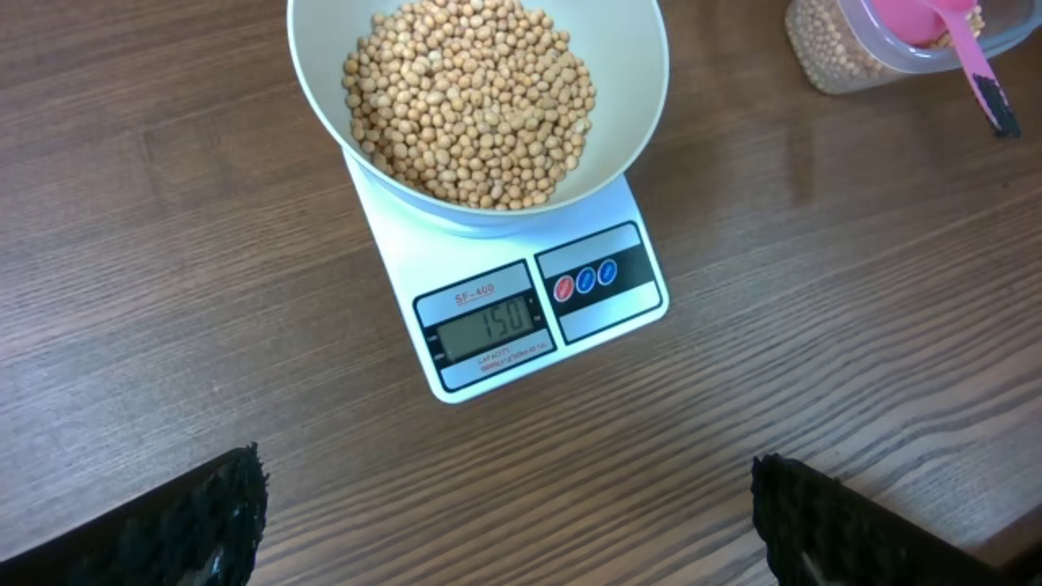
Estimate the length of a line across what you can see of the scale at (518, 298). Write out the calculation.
True size ~ 15.1 cm
Opposite edges: (392, 282), (632, 194)
Size in pixels = sqrt((632 - 392)**2 + (282 - 194)**2) = 256 px
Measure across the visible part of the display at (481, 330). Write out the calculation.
True size ~ 5.1 cm
Opposite edges: (444, 345), (528, 311)
Size in pixels = sqrt((528 - 444)**2 + (345 - 311)**2) = 91 px
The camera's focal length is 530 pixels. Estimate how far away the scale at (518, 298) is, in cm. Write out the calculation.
Distance = focal length * true size / size in pixels = 530 * 15.1 / 256 = 31.3 cm
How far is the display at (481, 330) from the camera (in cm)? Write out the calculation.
Distance = focal length * true size / size in pixels = 530 * 5.1 / 91 = 29.7 cm
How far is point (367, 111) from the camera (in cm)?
26.2
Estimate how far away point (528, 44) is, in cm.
29.1
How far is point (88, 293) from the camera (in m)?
0.27
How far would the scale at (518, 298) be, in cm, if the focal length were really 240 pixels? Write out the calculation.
Distance = focal length * true size / size in pixels = 240 * 15.1 / 256 = 14.2 cm
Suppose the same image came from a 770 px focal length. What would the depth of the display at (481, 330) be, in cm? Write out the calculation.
Distance = focal length * true size / size in pixels = 770 * 5.1 / 91 = 43.2 cm
